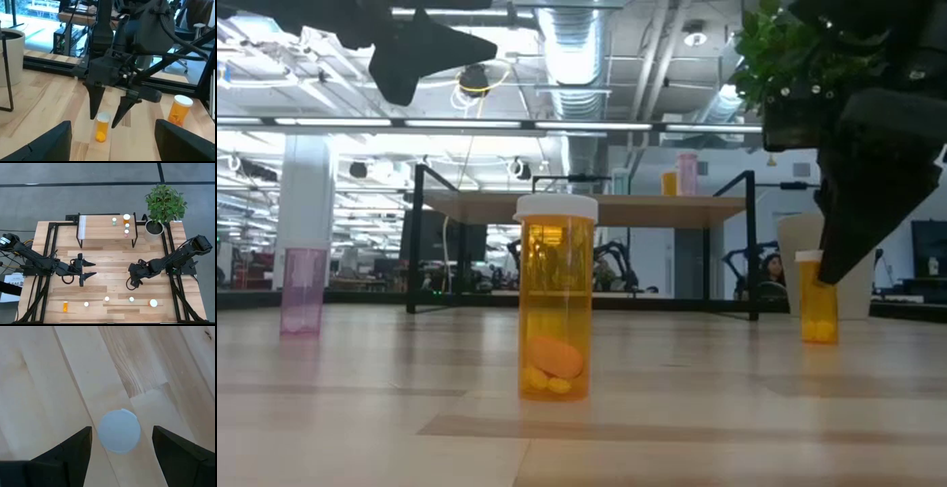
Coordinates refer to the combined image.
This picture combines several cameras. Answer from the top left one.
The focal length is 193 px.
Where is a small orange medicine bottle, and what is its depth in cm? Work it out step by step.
Pixel: (102, 128)
Edge pixels: (100, 142), (103, 112)
Span in the image = sqrt((103 - 100)^2 + (142 - 112)^2) = 30 px
Physical span: about 6.5 cm
Distance from the camera = focal length * physical span / span in the image = 193 * 6.5 / 30 = 41.8 cm
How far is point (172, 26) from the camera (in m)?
0.286
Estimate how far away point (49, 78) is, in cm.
63.1
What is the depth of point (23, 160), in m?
0.063
